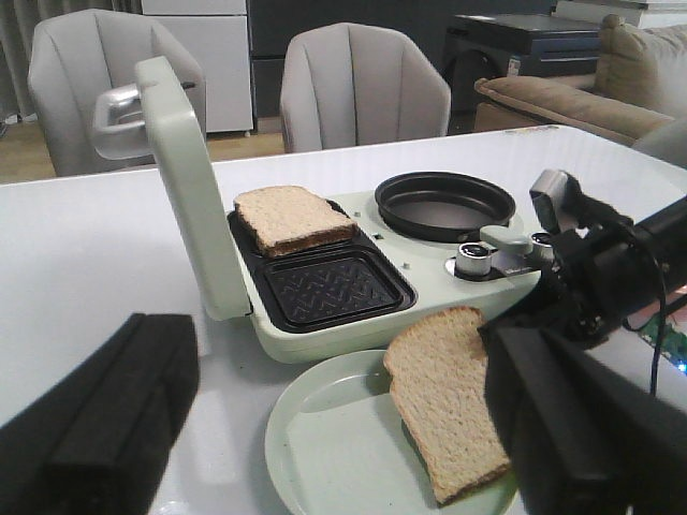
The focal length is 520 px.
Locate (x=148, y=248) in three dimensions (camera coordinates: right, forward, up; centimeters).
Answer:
(-24.3, 65.7, -1.8)

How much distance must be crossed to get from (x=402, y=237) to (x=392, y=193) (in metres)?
0.102

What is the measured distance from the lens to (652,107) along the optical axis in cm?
187.9

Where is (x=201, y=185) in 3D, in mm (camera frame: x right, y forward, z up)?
(-91, 334, 31)

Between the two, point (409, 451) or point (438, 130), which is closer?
point (409, 451)

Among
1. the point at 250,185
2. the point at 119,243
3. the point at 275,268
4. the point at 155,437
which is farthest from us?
the point at 250,185

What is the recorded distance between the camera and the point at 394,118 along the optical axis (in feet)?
4.866

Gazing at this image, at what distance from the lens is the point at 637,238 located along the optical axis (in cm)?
37.6

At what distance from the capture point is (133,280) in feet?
1.950

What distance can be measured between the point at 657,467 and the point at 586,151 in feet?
3.475

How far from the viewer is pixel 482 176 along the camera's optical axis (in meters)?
0.897

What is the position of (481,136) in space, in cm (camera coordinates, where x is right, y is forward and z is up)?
(28.4, 109.3, 20.1)

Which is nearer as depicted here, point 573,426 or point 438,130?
point 573,426

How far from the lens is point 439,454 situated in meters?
0.360

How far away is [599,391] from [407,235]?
0.498 meters

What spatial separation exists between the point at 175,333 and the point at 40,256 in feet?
2.088

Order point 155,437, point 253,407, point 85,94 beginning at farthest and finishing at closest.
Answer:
point 85,94
point 253,407
point 155,437

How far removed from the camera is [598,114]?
156.6 cm

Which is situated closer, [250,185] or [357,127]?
[250,185]

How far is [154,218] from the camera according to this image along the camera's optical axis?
73.1cm

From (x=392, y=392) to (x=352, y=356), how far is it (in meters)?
0.054

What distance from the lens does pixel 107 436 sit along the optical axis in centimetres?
6.9

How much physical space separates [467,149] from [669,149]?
1.226 feet
